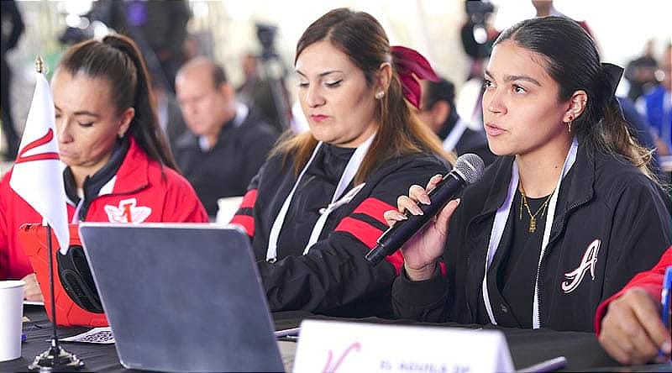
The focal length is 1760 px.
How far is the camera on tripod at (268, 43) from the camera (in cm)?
1206.3
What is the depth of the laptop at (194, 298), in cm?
242.5
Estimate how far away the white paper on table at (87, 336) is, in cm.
317.8
